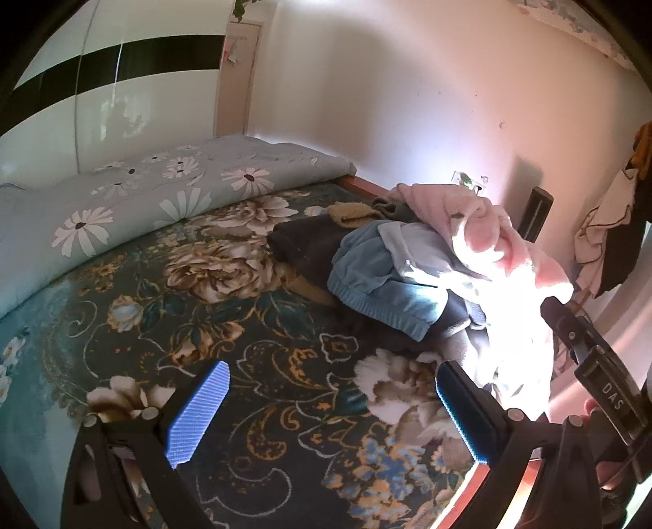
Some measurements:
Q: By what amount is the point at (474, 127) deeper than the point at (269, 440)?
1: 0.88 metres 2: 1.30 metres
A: 1
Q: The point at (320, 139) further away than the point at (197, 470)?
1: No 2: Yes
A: 2
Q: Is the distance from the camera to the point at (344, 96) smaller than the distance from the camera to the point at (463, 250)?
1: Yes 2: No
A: 2
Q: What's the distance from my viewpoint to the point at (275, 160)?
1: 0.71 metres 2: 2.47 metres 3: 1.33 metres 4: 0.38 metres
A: 1
